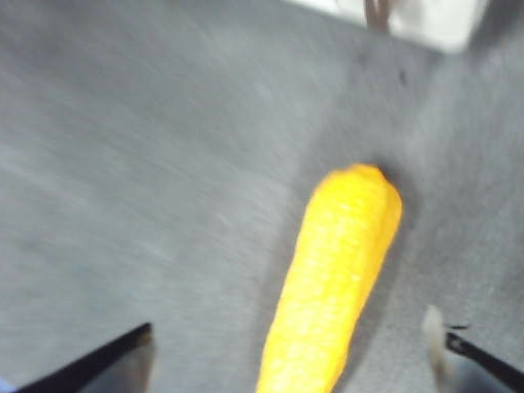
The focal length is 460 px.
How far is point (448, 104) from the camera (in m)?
0.238
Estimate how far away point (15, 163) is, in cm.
27.9
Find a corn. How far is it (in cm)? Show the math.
Position in the image: (350, 226)
Edges: (283, 288), (357, 317)
Apparent size = √((357 − 283)² + (317 − 288)²) = 79 px
Physical size ≈ 3.7 cm
Distance = focal length × physical size ÷ apparent size = 460 × 3.7 ÷ 79 = 21.5 cm
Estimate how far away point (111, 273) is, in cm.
26.3
